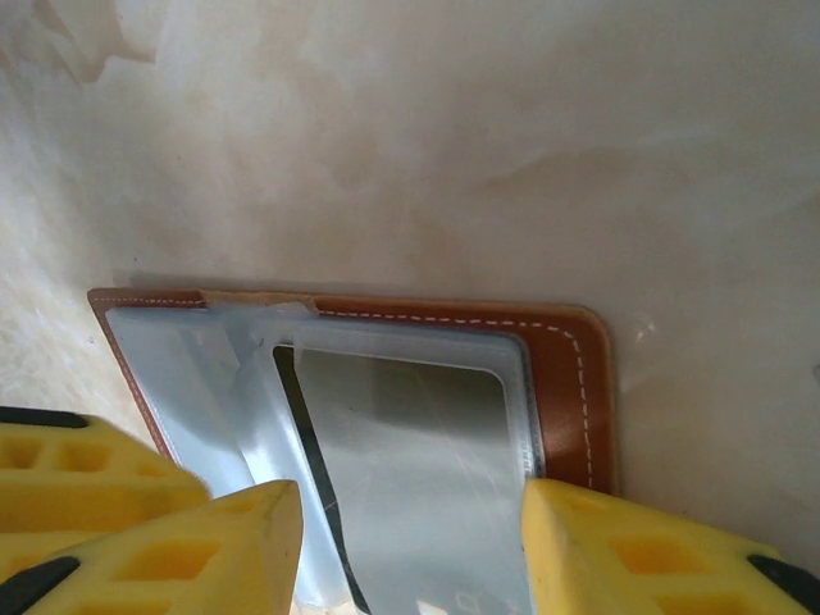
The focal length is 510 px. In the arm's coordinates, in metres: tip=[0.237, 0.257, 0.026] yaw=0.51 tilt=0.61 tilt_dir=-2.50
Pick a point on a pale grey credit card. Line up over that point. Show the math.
Pale grey credit card: pixel (410, 436)
Spot straight below the gripper: (449, 460)
Offset right in the picture ≈ -0.010 m
Offset up in the picture ≈ 0.001 m
Picture right, in the arm's axes = (cos(yaw), sin(yaw)) = (cos(0.51), sin(0.51)) = (0.873, 0.488)
Picture up, in the arm's axes = (-sin(yaw), cos(yaw)) = (-0.488, 0.873)
Move = offset right × picture right + offset up × picture up = -0.010 × (0.873, 0.488) + 0.001 × (-0.488, 0.873) = (-0.009, -0.004) m
Goal = tip + move = (0.237, 0.257) + (-0.009, -0.004) = (0.228, 0.253) m
Distance to move = √((-0.009)² + (-0.004)²) = 0.010 m
Lined up before the move (within 0.02 m)? 0.010 < 0.02, so yes
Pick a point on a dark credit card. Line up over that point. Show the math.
Dark credit card: pixel (314, 461)
Spot straight below the gripper: (449, 460)
Offset right in the picture ≈ -0.039 m
Offset up in the picture ≈ -0.022 m
Picture right, in the arm's axes = (cos(yaw), sin(yaw)) = (cos(0.51), sin(0.51)) = (0.873, 0.488)
Picture up, in the arm's axes = (-sin(yaw), cos(yaw)) = (-0.488, 0.873)
Move = offset right × picture right + offset up × picture up = -0.039 × (0.873, 0.488) + (-0.022) × (-0.488, 0.873) = (-0.023, -0.038) m
Goal = tip + move = (0.237, 0.257) + (-0.023, -0.038) = (0.214, 0.219) m
Distance to move = √((-0.023)² + (-0.038)²) = 0.044 m
Lined up before the move (within 0.02 m)? 0.044 ≥ 0.02, so no
